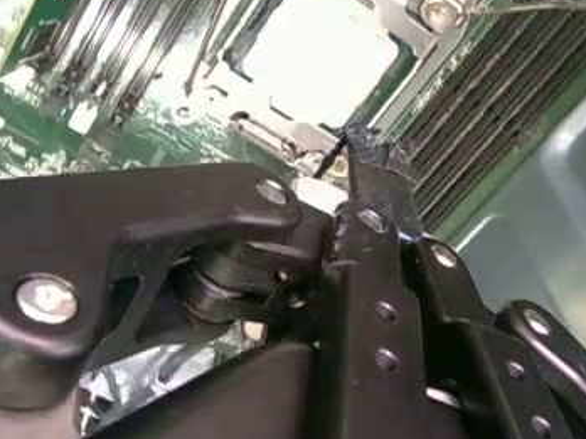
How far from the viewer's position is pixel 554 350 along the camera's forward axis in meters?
0.11

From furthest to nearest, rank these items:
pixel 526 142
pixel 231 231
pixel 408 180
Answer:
pixel 526 142, pixel 408 180, pixel 231 231

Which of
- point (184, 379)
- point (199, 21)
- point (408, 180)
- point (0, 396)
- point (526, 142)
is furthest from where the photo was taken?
point (184, 379)

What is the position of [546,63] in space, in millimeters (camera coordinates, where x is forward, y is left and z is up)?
(235, -91, 56)

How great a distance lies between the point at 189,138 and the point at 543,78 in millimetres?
132

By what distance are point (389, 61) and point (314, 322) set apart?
0.506ft

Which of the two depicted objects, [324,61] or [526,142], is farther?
[526,142]

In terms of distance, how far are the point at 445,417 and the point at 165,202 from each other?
0.05 m

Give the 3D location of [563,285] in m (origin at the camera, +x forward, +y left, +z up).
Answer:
(0.210, -0.086, -0.021)

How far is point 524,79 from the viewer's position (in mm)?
238

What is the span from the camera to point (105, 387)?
0.34 metres

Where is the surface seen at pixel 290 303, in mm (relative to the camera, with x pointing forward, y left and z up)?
(115, 0, -14)

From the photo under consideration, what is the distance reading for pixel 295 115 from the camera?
0.24 meters

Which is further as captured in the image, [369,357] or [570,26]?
[570,26]

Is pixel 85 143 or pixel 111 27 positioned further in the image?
pixel 85 143

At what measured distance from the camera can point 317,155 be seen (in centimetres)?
25.1

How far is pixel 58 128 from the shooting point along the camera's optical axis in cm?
25.2

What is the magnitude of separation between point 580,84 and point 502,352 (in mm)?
177

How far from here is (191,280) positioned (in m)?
0.11

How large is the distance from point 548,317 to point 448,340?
0.03 m

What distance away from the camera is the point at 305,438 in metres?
0.07

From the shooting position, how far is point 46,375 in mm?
68

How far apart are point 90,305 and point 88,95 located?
17.4cm
